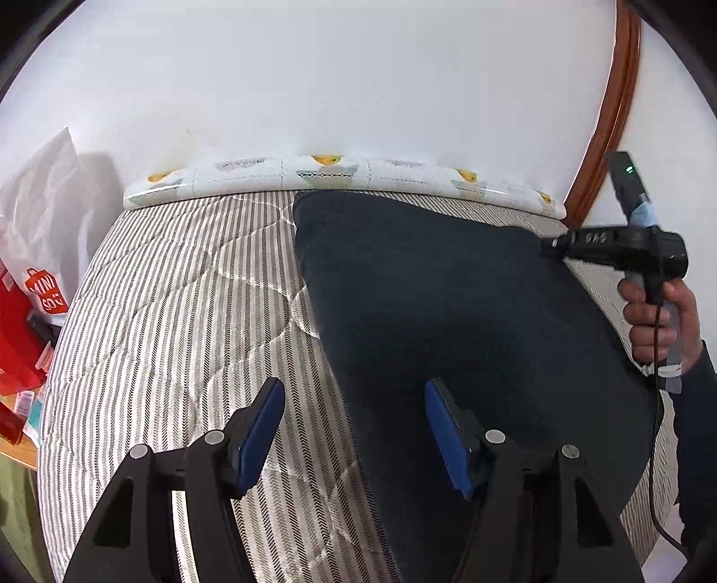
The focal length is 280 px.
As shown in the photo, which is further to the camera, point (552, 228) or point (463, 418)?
point (552, 228)

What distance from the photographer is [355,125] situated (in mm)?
366

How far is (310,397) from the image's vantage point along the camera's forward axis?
0.554 ft

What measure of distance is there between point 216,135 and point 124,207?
170 mm

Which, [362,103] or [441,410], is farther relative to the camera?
[362,103]

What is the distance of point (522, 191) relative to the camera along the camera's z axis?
0.48 meters

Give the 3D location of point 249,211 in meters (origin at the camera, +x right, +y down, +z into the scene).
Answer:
(-0.132, -0.099, 0.310)

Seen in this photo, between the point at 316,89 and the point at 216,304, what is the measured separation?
0.32m

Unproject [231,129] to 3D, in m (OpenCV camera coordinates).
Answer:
(-0.178, -0.235, 0.315)

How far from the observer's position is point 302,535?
0.341 ft

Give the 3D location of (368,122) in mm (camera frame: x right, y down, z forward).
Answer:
(17, -260, 368)

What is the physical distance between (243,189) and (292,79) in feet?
0.58

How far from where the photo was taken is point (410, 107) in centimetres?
36.5

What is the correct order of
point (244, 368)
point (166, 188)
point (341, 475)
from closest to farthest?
point (341, 475) < point (244, 368) < point (166, 188)

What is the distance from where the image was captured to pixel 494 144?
0.44 m

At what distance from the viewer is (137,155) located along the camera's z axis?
0.912 ft

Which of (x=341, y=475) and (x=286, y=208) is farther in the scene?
(x=286, y=208)

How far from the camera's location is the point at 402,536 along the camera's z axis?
7.4 centimetres

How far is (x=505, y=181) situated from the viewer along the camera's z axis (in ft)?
1.58

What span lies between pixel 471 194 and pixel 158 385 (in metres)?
0.50

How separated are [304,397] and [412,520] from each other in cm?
10.8

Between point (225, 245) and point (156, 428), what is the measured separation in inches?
7.58

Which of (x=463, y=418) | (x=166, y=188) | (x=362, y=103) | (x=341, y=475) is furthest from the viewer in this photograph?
(x=362, y=103)
